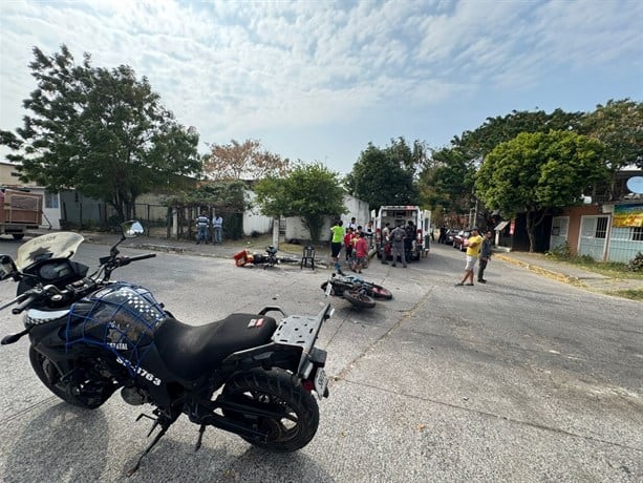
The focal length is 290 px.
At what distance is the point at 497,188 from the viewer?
16484 mm

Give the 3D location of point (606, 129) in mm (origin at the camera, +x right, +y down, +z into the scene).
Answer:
(16289, -6374, 16728)

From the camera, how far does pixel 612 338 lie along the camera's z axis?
479cm

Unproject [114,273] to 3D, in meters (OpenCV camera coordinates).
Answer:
(-5.31, 0.82, 7.52)

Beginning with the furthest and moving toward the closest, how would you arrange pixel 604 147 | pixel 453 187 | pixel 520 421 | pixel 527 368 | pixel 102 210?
1. pixel 453 187
2. pixel 102 210
3. pixel 604 147
4. pixel 527 368
5. pixel 520 421

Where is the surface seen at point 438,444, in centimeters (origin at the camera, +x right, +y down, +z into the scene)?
(92, 159, 229)

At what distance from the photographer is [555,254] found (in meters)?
16.3

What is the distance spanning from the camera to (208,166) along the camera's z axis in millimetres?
28797

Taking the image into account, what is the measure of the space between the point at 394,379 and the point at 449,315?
9.38ft

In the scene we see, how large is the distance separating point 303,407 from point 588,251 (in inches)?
763

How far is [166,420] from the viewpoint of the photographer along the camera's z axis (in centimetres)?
199

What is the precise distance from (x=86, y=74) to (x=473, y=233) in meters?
20.3

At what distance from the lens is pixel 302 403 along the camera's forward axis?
6.04 ft

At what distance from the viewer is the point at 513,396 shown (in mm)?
3005

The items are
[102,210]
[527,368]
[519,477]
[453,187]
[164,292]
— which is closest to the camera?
[519,477]

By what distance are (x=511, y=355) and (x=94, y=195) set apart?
19776 mm

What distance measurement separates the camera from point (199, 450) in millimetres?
2131

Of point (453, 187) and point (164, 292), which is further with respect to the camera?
point (453, 187)

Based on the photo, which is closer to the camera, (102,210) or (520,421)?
(520,421)

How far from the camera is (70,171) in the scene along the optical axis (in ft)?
50.6

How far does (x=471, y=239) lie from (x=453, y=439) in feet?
22.4

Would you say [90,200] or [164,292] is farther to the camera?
[90,200]

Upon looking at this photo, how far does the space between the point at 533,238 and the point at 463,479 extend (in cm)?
2015
